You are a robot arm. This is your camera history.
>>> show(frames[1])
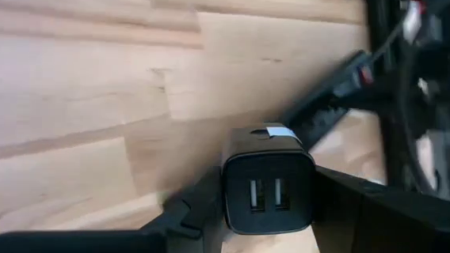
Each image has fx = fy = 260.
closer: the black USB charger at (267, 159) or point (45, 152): the black USB charger at (267, 159)
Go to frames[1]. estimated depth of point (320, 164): 291 mm
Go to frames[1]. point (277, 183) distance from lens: 89 mm
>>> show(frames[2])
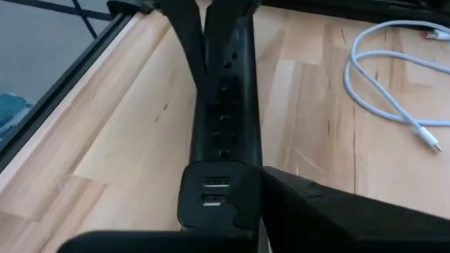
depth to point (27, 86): 1268 mm
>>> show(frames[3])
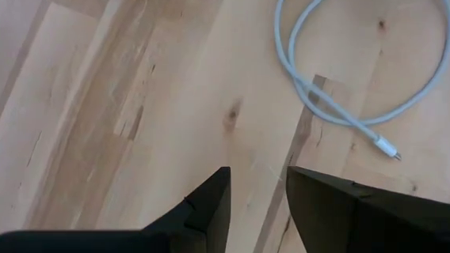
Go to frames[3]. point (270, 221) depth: 192 mm
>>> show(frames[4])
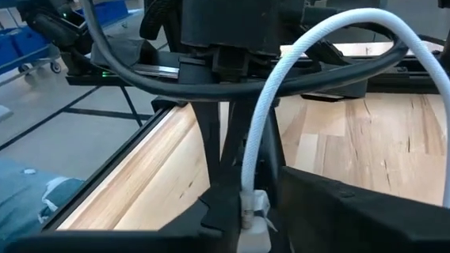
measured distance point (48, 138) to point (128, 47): 1773 mm
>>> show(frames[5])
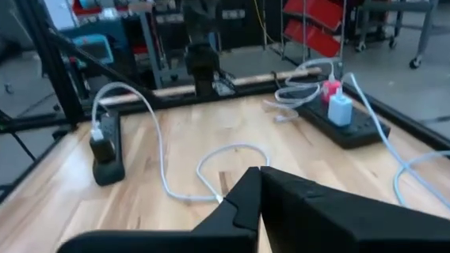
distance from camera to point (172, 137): 569 mm
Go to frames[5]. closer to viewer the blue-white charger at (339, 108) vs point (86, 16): the blue-white charger at (339, 108)
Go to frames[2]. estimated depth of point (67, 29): 1525 mm
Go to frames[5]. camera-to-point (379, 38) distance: 4042 mm
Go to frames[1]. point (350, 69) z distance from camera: 288 mm
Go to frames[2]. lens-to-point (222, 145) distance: 169 mm
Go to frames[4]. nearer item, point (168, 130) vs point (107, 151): point (168, 130)
